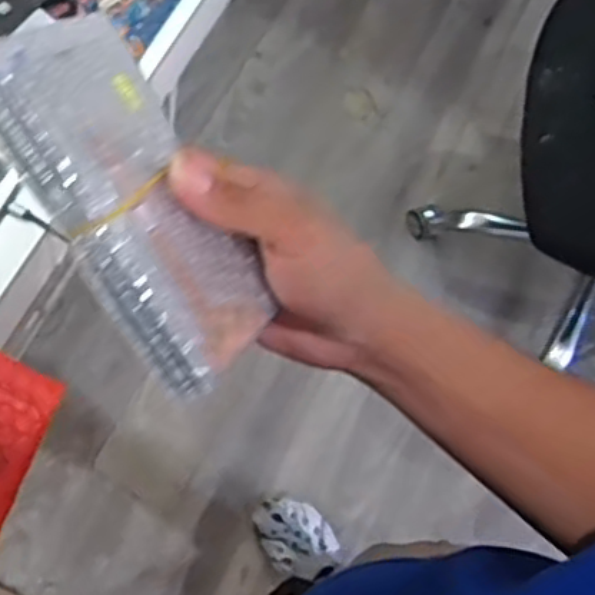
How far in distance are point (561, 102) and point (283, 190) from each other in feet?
2.87

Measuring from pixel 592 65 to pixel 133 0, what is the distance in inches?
27.00

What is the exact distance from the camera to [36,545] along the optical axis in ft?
4.39

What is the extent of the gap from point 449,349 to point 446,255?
1.21 meters

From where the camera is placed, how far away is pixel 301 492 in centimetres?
143.2

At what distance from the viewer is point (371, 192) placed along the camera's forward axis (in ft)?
5.29

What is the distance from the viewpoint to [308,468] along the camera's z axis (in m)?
1.43

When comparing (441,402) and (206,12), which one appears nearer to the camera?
(441,402)

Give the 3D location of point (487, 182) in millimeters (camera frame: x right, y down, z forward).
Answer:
(345, -221, 1598)

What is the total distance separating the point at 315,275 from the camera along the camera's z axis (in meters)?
0.39

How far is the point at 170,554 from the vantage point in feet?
4.51

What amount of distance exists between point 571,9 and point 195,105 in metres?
0.69

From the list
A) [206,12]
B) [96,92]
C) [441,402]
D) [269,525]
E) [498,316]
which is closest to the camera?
[96,92]

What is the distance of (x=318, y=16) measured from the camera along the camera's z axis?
1.67 metres

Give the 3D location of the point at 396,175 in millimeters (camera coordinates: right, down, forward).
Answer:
(183, -238, 1605)

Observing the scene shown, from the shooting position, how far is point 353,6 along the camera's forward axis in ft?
5.51

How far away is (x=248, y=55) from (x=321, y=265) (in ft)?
4.50

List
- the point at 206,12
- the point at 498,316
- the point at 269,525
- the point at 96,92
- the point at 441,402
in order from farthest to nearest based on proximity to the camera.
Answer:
the point at 498,316 → the point at 269,525 → the point at 206,12 → the point at 441,402 → the point at 96,92

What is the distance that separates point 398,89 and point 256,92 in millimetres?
279

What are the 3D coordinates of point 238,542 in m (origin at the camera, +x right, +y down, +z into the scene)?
(-0.105, 0.395, 1.400)

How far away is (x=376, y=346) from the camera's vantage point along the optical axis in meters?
0.41

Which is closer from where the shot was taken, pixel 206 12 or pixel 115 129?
pixel 115 129
